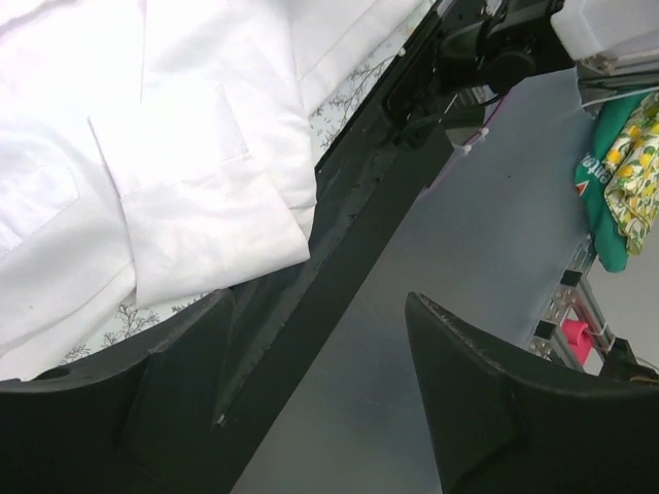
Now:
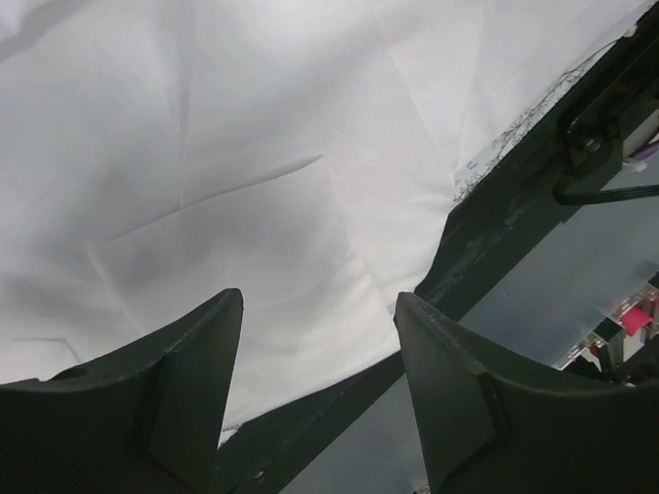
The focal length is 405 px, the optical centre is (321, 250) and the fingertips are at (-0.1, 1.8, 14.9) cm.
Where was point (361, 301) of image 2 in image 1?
[263, 192]
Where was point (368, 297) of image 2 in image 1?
[269, 194]
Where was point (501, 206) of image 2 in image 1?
[367, 162]
